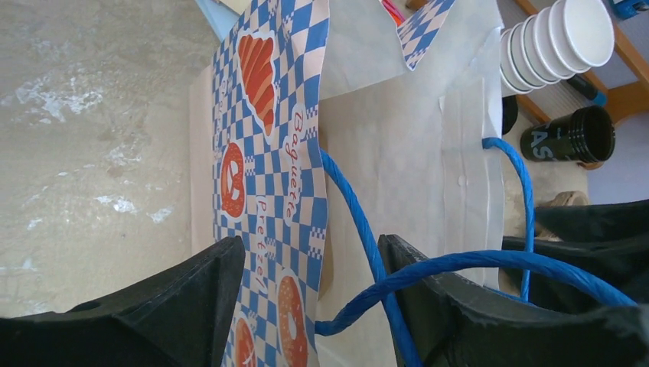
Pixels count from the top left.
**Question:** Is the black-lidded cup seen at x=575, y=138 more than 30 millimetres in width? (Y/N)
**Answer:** Y.

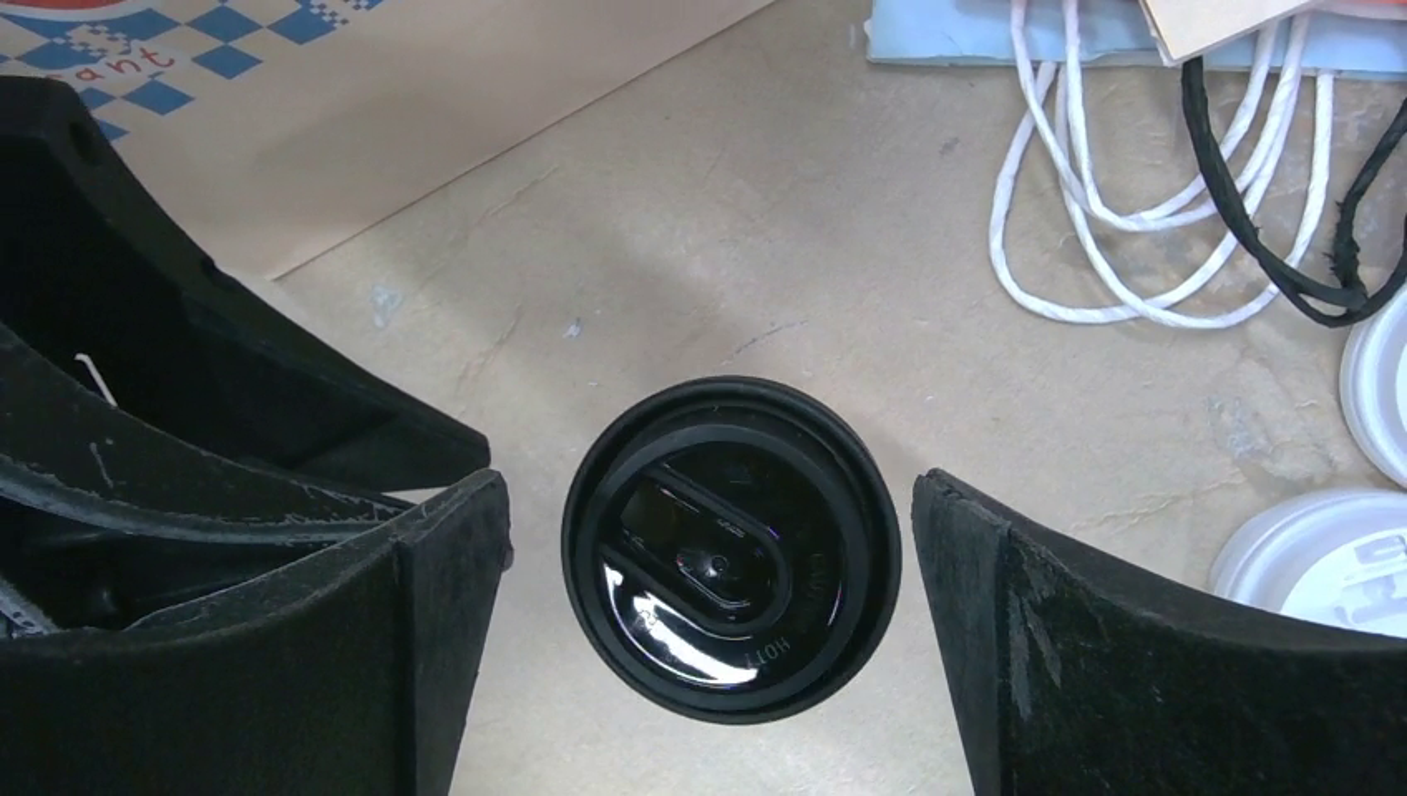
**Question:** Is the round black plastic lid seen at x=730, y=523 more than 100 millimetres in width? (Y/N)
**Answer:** N.

